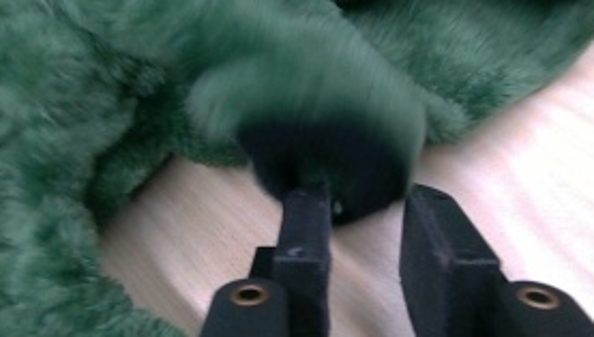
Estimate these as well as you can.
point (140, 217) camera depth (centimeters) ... 14.8
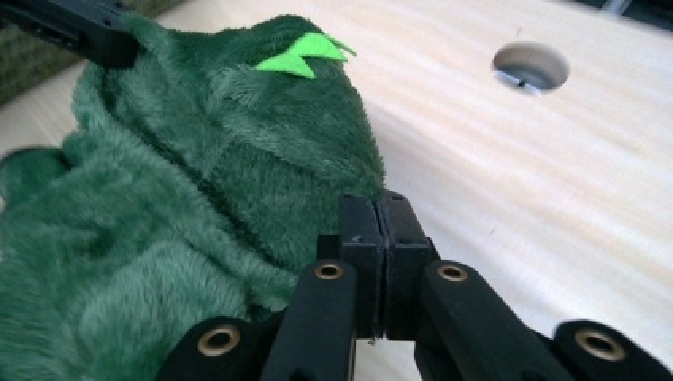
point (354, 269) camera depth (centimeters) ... 7.0
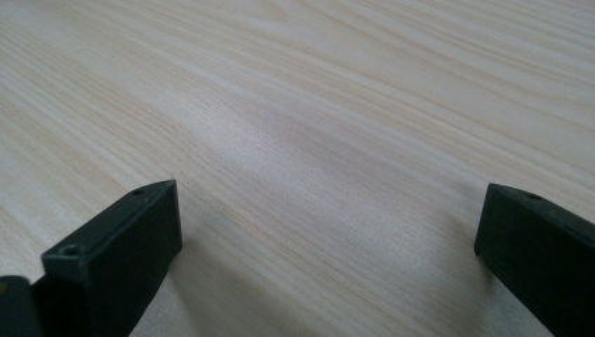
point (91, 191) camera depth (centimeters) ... 10.5
